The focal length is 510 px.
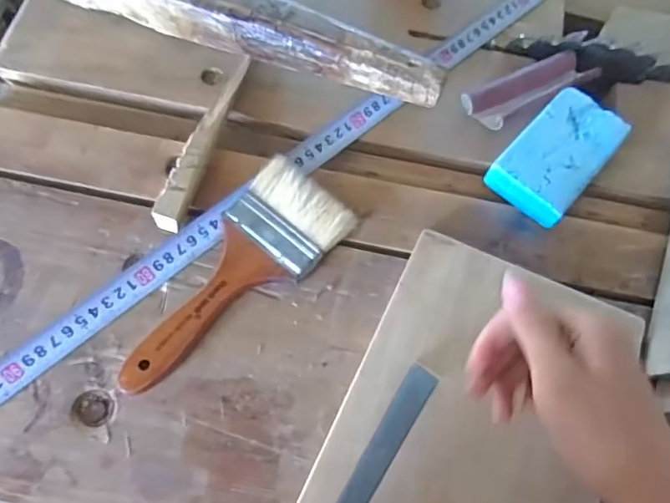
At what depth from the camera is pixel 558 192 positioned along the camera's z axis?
0.359 metres

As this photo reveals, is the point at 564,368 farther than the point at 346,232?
No

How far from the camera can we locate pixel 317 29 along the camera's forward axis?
37.9cm

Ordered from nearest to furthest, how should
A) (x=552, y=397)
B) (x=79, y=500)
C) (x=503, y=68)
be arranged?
(x=552, y=397) < (x=79, y=500) < (x=503, y=68)

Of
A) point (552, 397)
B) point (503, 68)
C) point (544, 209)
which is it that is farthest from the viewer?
point (503, 68)

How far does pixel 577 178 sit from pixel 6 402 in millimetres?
411

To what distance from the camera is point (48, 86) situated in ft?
1.384

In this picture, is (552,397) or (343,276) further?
(343,276)

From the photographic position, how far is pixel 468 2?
1.497 ft

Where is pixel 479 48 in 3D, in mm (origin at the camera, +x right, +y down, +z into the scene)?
(124, -175, 438)

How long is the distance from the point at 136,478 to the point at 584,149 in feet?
1.235

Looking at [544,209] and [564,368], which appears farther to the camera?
[544,209]

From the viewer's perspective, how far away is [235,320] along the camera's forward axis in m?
0.346

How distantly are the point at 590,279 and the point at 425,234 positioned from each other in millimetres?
124

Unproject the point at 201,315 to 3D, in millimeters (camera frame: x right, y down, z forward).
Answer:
(-88, 42, 336)

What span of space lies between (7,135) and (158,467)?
0.911 feet

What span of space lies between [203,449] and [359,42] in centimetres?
30.0

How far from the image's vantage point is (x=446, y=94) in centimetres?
41.6

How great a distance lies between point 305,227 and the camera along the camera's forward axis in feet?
1.179

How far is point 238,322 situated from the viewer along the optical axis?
34.6 centimetres

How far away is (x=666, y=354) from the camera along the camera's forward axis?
0.320 meters

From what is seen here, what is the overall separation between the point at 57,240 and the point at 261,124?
0.176 m

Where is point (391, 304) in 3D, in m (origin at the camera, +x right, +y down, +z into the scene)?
(0.038, 0.036, 0.342)
